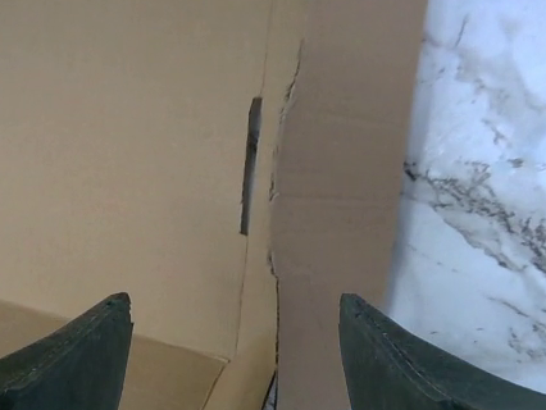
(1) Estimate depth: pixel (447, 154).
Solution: Approx. 20.1 centimetres
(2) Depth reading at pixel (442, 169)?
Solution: Approx. 20.1 centimetres
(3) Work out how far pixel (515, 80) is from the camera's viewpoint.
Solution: Approx. 19.3 centimetres
